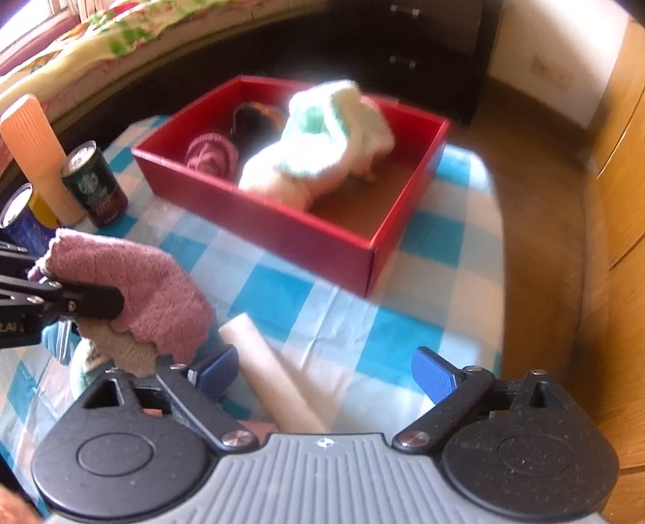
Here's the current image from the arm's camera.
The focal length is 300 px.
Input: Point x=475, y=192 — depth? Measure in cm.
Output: 29.1
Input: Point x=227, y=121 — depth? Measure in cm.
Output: 35.1
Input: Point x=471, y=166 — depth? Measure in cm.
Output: 31.3
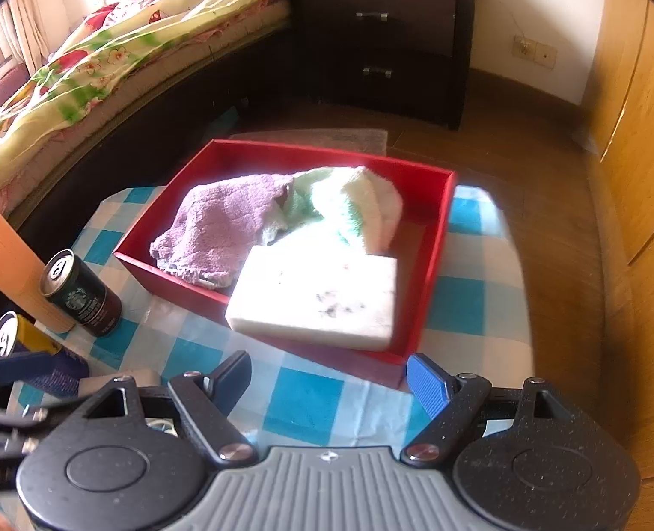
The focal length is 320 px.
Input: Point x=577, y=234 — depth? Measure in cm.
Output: 61.8
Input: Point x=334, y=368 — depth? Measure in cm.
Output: 24.5
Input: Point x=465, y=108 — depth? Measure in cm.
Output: 96.4
